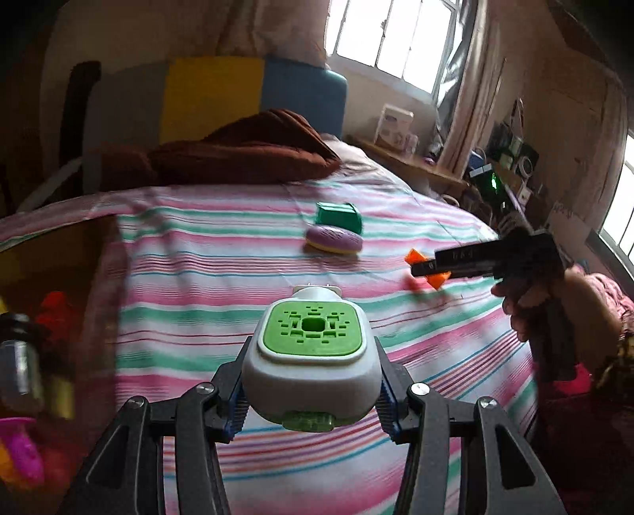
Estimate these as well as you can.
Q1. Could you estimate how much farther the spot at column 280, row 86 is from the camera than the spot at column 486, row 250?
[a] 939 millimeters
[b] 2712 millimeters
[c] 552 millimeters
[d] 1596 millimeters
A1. [c] 552 millimeters

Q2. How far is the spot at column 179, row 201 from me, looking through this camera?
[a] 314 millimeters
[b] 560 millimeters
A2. [a] 314 millimeters

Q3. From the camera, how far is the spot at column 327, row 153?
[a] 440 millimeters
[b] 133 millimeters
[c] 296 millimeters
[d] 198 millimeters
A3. [a] 440 millimeters

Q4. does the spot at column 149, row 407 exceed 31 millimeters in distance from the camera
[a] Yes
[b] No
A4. [a] Yes

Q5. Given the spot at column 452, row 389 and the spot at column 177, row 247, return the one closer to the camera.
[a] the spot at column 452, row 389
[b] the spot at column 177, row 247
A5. [a] the spot at column 452, row 389

